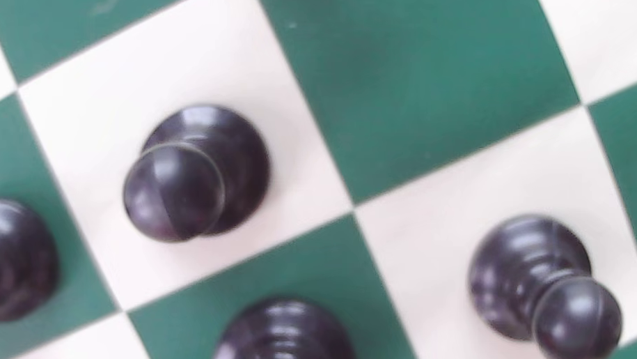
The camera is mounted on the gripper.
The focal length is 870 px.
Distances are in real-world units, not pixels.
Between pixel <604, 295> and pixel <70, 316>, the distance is 7.8 cm.
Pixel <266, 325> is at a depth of 11.9 cm.
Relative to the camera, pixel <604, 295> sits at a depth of 9.6 cm.
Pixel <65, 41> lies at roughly 12.1 cm from the camera.
